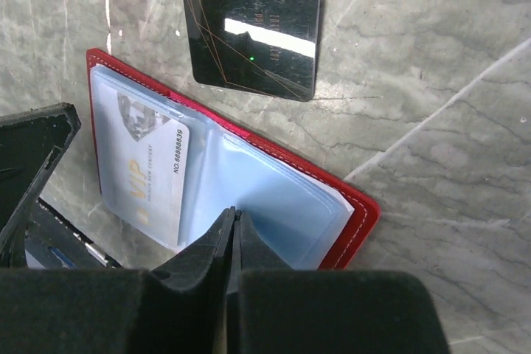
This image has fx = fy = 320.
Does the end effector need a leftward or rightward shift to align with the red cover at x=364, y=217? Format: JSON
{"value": "right"}
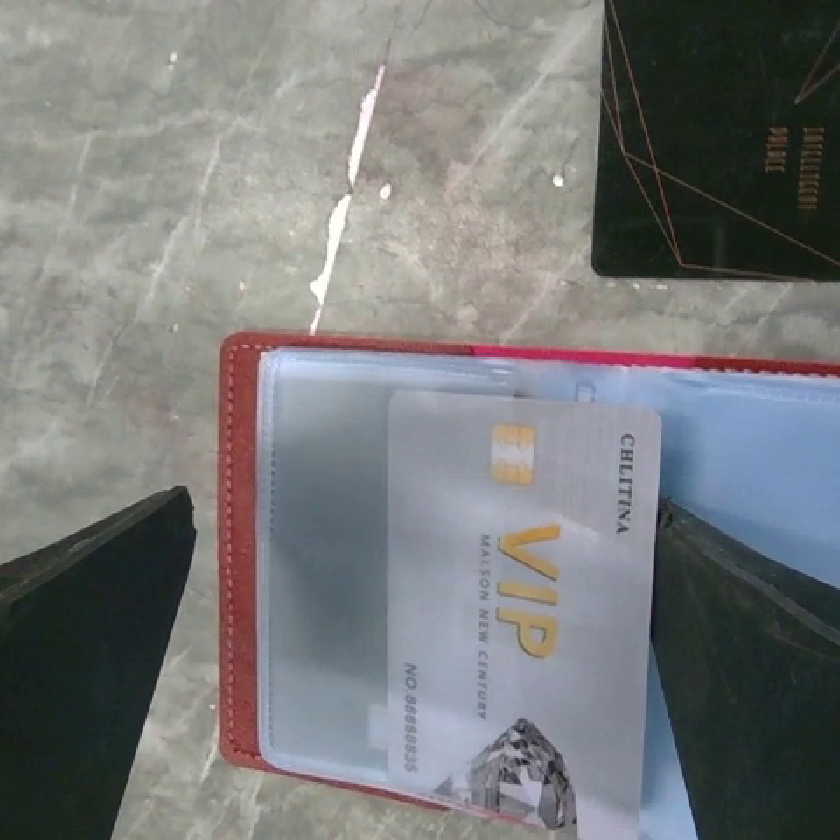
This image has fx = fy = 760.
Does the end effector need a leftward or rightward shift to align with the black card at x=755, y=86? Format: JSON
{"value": "right"}
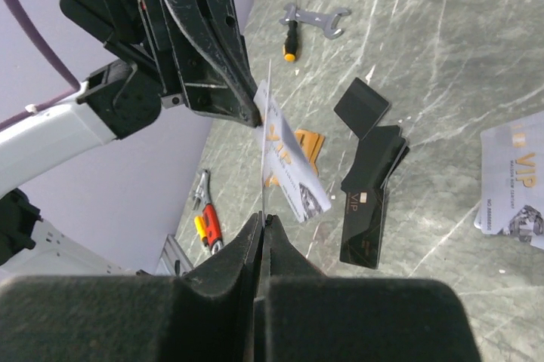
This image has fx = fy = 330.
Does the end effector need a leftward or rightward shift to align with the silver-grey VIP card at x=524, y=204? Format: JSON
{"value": "right"}
